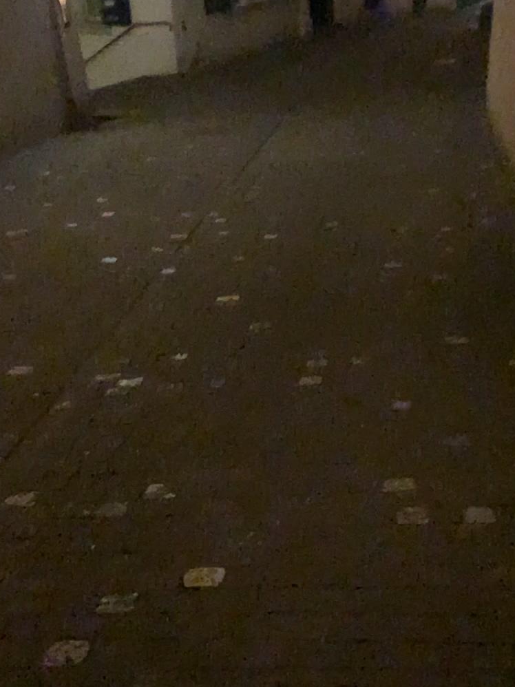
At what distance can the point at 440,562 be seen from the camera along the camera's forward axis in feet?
9.16

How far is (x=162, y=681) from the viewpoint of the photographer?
2.40m

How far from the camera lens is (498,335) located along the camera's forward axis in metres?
4.44

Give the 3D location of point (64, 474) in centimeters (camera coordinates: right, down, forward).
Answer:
(-62, 42, 353)

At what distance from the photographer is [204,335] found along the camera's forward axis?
478cm

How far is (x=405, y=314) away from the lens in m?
4.81

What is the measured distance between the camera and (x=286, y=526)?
10.0 feet

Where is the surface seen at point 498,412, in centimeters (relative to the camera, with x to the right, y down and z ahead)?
(81, 23, 369)

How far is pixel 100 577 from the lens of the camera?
2859 mm

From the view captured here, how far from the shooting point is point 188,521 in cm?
314

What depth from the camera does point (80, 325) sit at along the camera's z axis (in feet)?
16.4

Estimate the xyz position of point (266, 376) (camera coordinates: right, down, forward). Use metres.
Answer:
(0.03, 0.13, 4.24)
